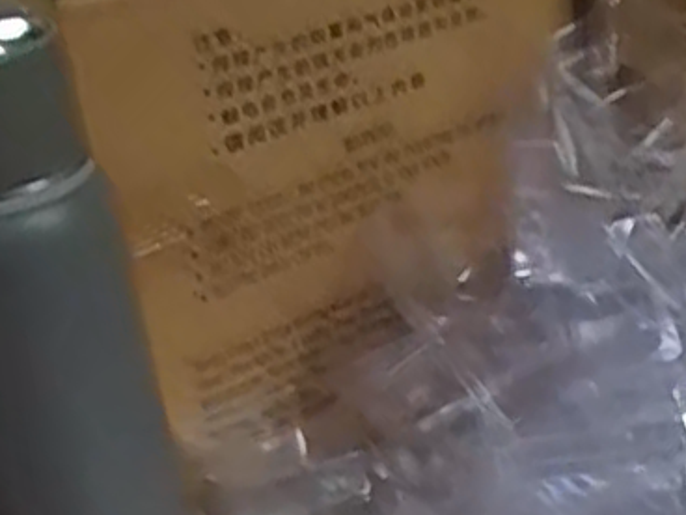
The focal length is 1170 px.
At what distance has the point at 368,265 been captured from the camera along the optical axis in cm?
58.2

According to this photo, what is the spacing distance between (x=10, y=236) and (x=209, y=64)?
0.130 meters

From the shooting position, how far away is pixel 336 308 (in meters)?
0.593

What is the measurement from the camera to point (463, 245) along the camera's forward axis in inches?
23.96

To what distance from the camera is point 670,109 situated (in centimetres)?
58.8

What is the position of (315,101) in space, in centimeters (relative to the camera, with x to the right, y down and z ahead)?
(-1.2, -7.2, 55.2)

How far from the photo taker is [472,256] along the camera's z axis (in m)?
0.610

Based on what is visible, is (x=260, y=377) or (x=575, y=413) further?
(x=260, y=377)

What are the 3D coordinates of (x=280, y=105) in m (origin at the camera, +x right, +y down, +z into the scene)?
(-0.028, -0.068, 0.539)

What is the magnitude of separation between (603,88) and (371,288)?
15.0 cm

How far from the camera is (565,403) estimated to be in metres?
0.502

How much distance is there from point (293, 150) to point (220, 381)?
0.383 feet

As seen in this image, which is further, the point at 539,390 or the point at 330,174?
the point at 330,174

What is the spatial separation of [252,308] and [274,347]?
2.2 cm

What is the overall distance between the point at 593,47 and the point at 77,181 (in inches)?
10.40

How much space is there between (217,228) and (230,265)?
0.069ft

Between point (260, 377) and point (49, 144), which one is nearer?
point (49, 144)

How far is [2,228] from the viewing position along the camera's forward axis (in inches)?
16.65

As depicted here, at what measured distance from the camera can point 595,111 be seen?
1.734ft

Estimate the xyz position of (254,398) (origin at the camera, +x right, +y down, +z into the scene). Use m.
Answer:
(-0.044, 0.069, 0.579)

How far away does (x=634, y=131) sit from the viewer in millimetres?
563
